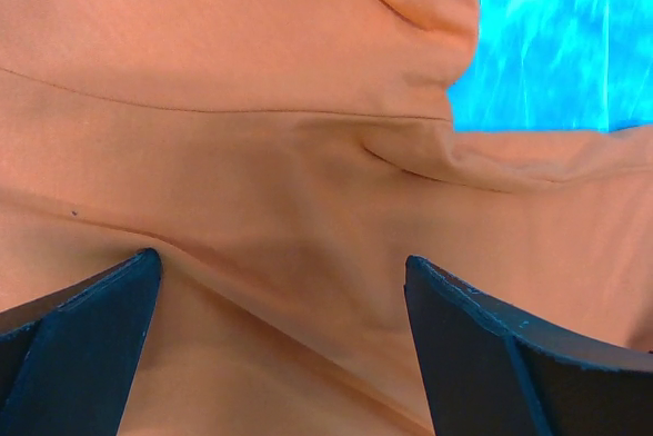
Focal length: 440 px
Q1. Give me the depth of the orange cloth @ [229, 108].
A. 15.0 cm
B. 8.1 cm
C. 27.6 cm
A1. A

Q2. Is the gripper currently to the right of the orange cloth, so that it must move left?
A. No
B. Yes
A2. B

